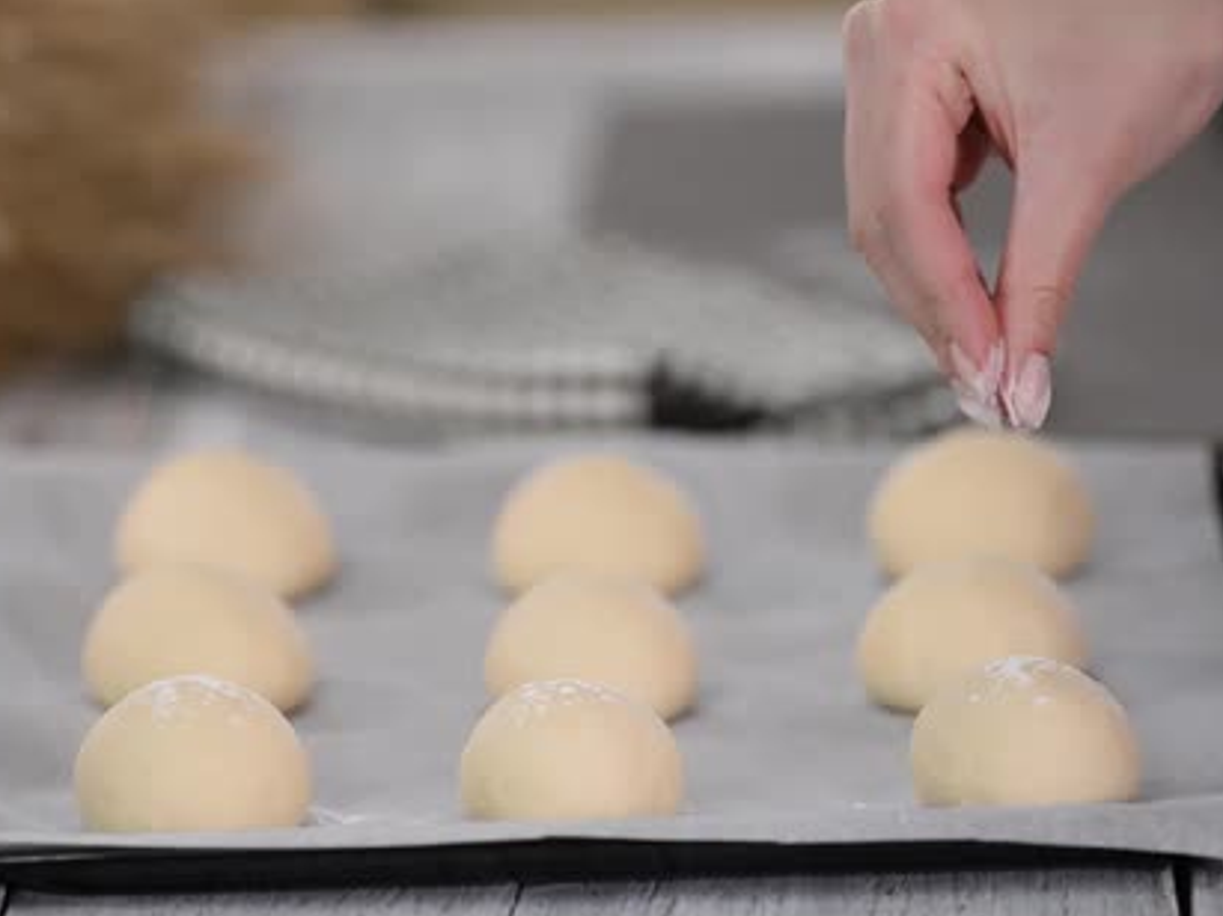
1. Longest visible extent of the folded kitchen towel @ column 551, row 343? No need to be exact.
0.3m.
